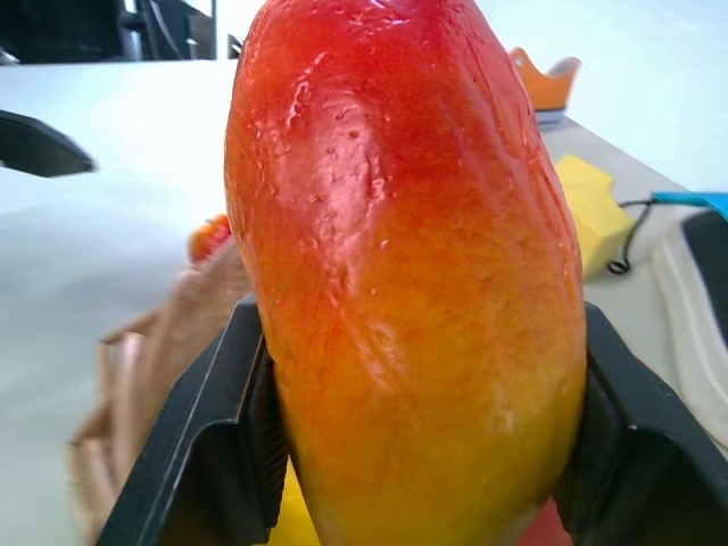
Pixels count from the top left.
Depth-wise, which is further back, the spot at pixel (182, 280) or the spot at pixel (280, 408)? the spot at pixel (182, 280)
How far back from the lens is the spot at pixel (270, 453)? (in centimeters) 6.5 cm
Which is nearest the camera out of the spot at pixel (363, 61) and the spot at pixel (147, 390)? the spot at pixel (363, 61)
